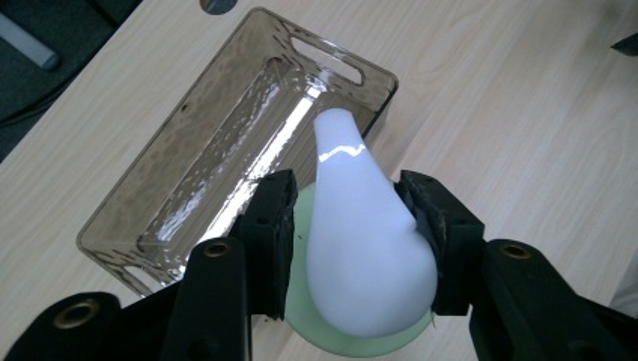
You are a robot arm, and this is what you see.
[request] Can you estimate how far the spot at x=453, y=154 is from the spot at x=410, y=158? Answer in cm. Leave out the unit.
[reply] 4.4
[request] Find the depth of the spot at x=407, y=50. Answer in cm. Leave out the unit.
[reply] 36.2
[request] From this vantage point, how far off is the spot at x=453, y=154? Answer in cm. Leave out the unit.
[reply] 33.1
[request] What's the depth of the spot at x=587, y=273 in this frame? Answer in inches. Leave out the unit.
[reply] 11.7
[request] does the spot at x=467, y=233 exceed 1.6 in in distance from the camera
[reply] Yes
